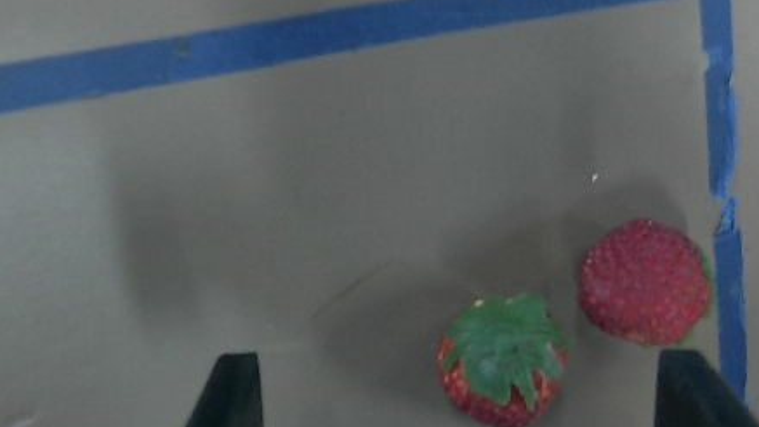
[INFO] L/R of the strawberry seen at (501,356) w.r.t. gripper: right
